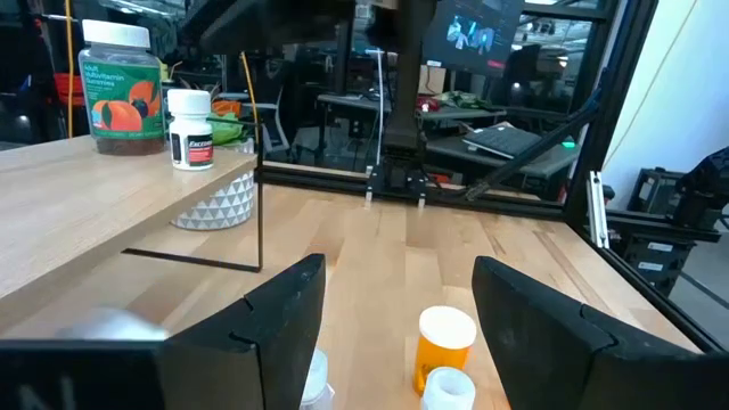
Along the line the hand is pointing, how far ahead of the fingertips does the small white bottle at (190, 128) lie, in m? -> 0.224 m.
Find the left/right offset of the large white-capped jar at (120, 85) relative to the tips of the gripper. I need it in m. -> Left: 0.232 m.
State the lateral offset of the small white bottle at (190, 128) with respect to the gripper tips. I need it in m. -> Left: 0.163 m.
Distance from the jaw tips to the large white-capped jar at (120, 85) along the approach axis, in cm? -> 24.7 cm.
